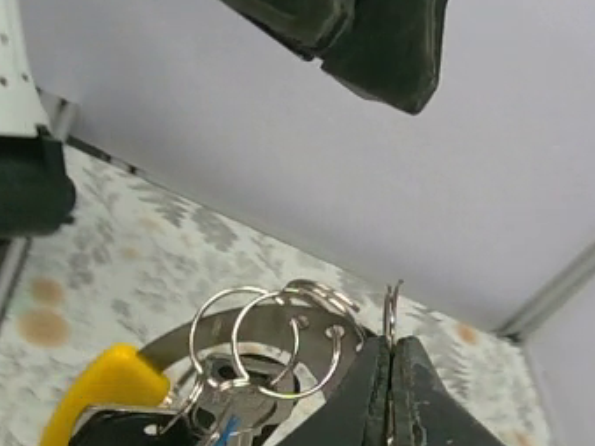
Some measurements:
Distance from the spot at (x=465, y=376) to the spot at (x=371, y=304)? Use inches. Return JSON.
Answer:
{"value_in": 6.4}
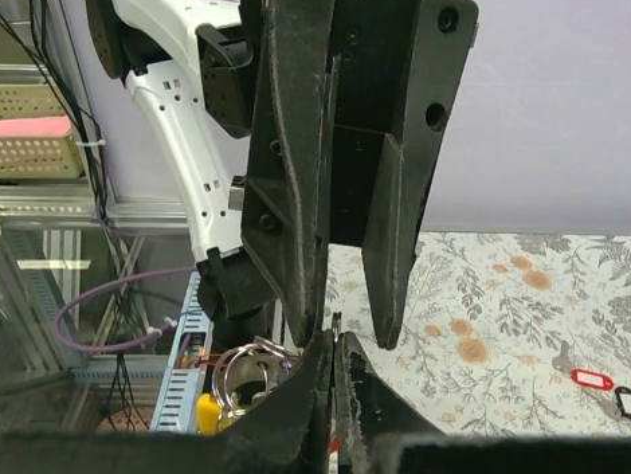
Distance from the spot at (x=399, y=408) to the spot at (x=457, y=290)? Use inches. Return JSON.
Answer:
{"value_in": 25.8}
